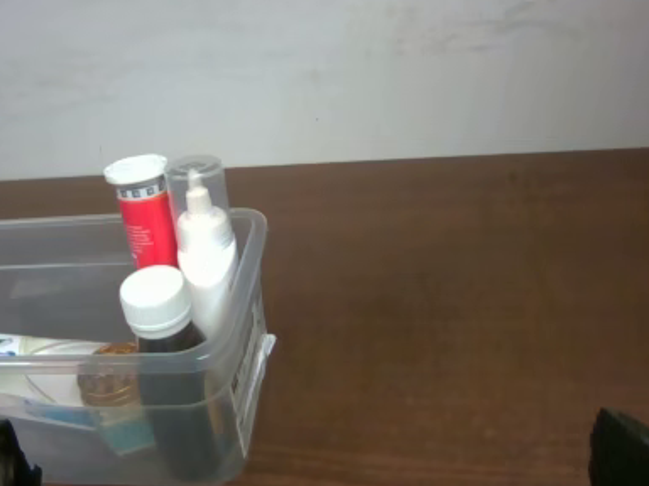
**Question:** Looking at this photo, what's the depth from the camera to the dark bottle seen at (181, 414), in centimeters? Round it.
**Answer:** I'd say 26 centimeters.

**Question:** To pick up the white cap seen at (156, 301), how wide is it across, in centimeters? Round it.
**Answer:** About 3 centimeters.

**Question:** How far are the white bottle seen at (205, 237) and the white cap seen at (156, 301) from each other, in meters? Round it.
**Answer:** About 0.04 meters apart.

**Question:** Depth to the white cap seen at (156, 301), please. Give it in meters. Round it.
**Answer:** 0.27 meters from the camera.

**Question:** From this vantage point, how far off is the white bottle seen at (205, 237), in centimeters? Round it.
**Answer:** I'd estimate 29 centimeters.

